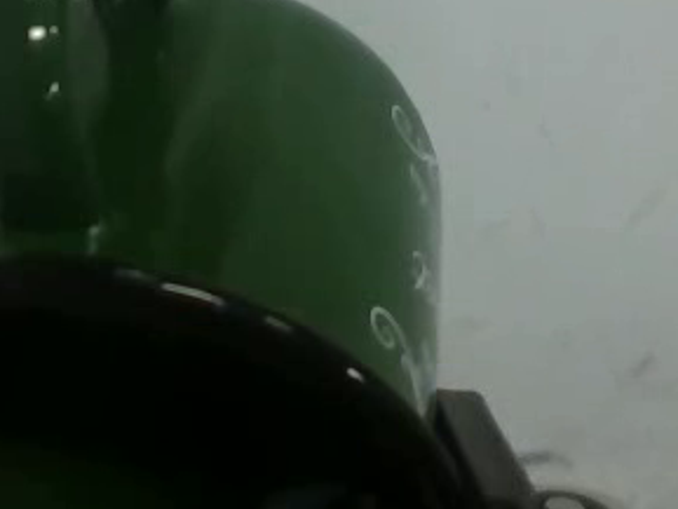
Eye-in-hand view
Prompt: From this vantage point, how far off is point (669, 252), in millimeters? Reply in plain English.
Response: Looking through the camera, point (669, 252) is about 304 millimeters away.

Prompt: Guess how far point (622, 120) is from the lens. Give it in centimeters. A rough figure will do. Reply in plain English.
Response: Relative to the camera, point (622, 120) sits at a depth of 30 centimeters.

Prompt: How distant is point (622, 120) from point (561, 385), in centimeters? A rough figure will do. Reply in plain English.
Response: Point (561, 385) and point (622, 120) sit about 6 centimeters from each other.

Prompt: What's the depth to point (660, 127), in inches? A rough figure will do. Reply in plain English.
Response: The estimated depth of point (660, 127) from the camera is 12 inches.

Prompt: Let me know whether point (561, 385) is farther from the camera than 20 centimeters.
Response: yes

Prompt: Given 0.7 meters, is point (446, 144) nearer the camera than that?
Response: yes

